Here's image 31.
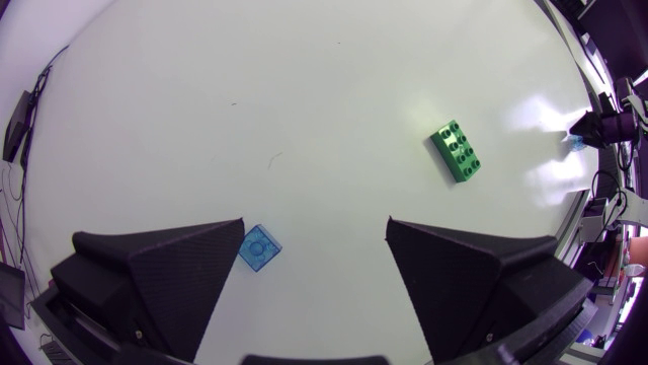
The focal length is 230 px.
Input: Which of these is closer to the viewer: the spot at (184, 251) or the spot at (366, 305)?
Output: The spot at (184, 251).
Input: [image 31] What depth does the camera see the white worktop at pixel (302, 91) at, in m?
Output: 0.239 m.
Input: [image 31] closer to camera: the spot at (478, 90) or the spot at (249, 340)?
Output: The spot at (249, 340).
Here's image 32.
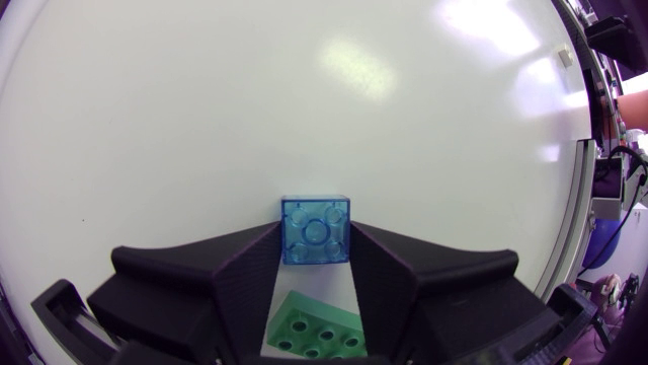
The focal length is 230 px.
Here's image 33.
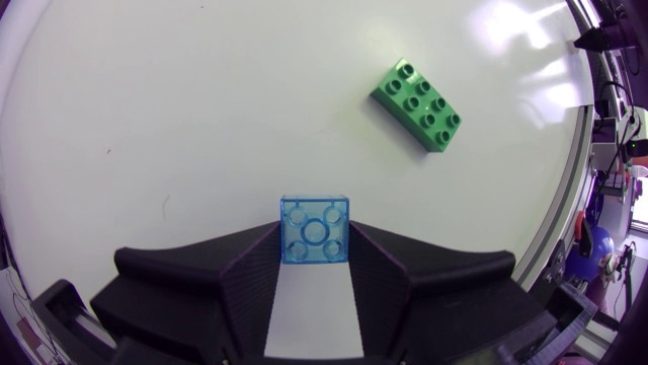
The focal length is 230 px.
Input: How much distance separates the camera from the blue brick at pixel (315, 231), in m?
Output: 0.104 m.
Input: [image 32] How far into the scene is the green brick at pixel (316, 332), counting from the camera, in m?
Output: 0.097 m.
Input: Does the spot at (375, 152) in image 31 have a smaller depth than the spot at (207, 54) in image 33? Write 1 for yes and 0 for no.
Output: 0
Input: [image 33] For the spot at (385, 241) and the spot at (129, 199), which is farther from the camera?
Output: The spot at (129, 199).
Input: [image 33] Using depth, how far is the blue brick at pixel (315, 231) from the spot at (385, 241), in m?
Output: 0.040 m.
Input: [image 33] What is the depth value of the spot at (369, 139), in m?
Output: 0.155 m.
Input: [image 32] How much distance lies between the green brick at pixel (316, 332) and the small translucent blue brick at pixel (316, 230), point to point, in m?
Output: 0.058 m.
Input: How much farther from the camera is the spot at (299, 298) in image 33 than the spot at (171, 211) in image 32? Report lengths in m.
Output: 0.045 m.
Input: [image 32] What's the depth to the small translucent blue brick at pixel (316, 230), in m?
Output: 0.101 m.
